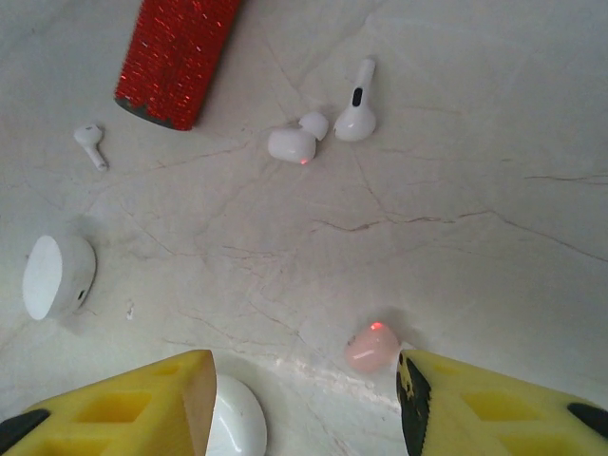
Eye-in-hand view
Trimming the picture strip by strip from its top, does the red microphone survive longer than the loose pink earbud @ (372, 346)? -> No
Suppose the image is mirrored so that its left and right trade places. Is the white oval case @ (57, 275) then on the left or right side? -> Right
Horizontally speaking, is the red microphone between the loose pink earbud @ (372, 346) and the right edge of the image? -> No
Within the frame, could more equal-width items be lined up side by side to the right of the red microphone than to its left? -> Yes
